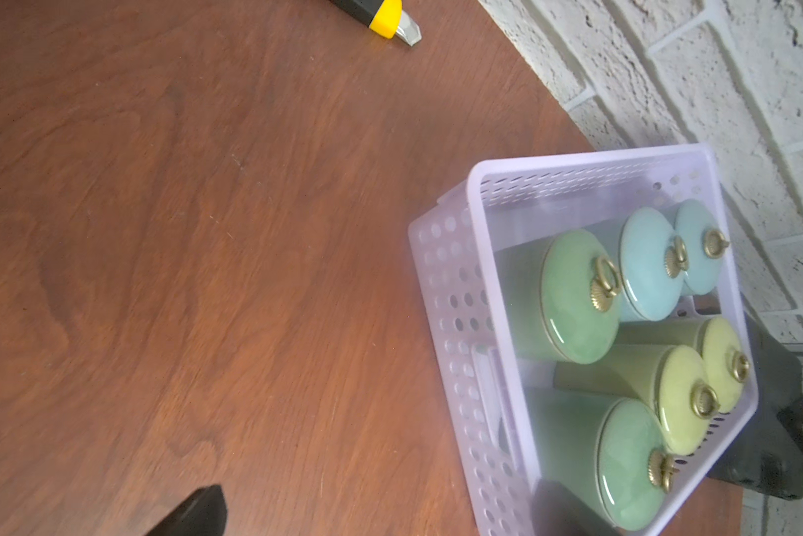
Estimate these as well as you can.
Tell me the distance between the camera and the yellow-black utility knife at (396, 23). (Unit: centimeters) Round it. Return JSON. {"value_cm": 25}
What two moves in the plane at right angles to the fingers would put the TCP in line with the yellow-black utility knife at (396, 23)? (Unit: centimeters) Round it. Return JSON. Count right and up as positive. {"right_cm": 1, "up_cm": 15}
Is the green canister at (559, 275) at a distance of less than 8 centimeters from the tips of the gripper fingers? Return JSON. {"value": false}
